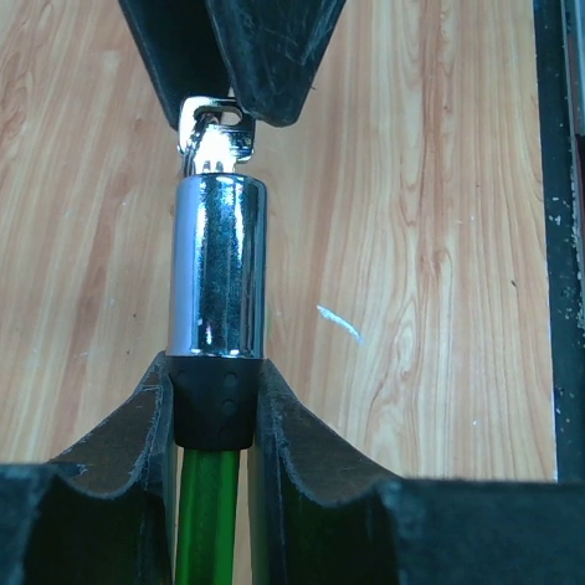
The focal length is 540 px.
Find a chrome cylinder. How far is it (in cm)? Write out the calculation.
Pixel: (222, 205)
Edges: (215, 355), (220, 173)
Size in pixels = sqrt((220 - 215)^2 + (355 - 173)^2) = 182 px
True size ≈ 3.8 cm
Depth = focal length * true size / size in pixels = 540 * 3.8 / 182 = 11.3 cm
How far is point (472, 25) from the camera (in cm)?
35.9
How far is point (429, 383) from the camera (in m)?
0.29
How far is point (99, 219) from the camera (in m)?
0.36
